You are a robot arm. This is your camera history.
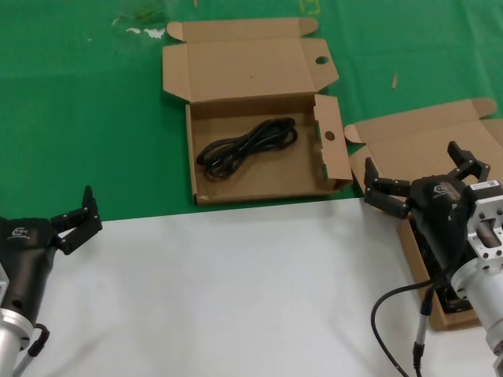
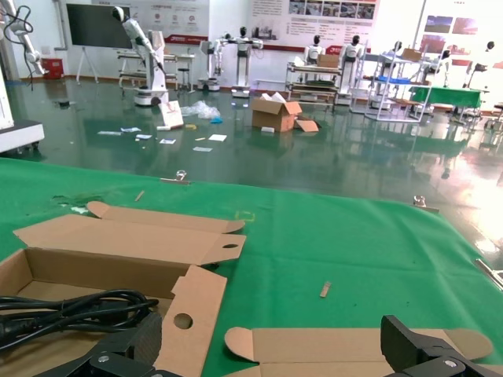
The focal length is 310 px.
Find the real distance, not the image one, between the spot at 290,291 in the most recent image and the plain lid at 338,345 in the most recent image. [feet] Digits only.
0.3
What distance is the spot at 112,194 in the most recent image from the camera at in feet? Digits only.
2.2
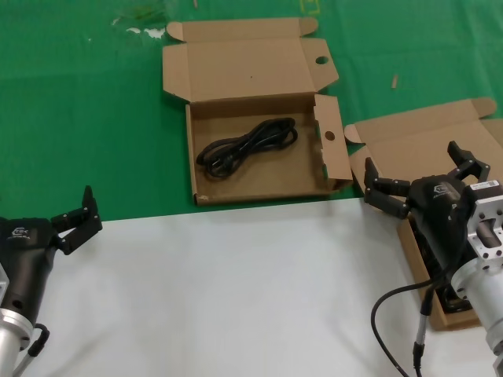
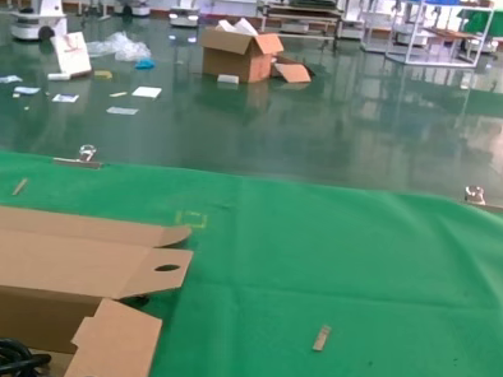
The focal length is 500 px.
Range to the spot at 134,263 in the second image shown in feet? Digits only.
1.3
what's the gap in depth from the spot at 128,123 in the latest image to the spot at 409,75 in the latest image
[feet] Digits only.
5.0
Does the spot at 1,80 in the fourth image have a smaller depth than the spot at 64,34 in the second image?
yep
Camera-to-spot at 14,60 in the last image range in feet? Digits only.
14.0
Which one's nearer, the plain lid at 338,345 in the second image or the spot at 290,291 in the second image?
plain lid at 338,345 in the second image
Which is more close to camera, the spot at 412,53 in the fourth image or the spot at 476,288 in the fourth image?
spot at 476,288 in the fourth image
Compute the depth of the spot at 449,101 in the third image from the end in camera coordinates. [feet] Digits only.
15.3
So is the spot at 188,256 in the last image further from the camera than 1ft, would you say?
yep
